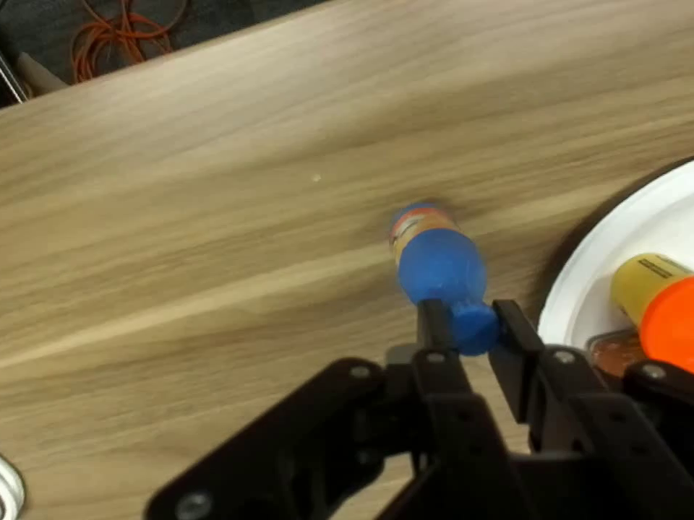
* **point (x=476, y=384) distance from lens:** 31.7 centimetres
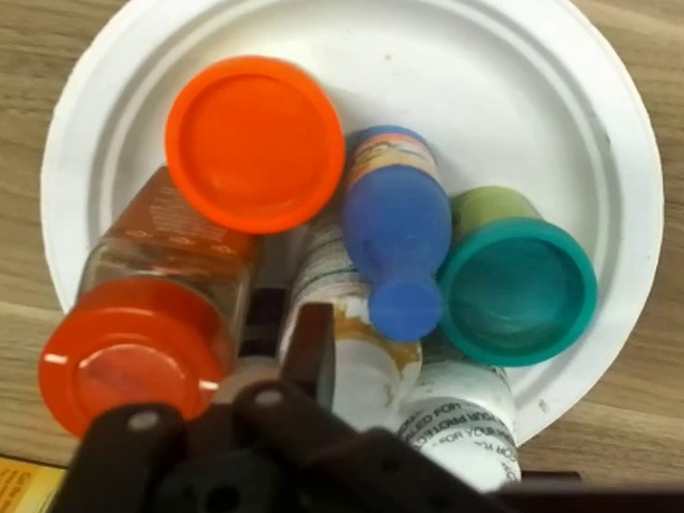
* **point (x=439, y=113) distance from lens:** 24.9 centimetres
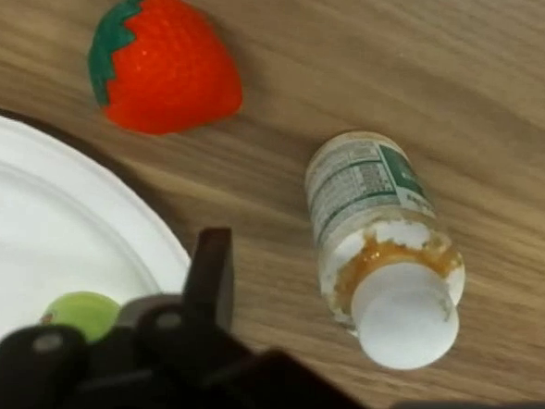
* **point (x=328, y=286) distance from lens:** 19.6 centimetres
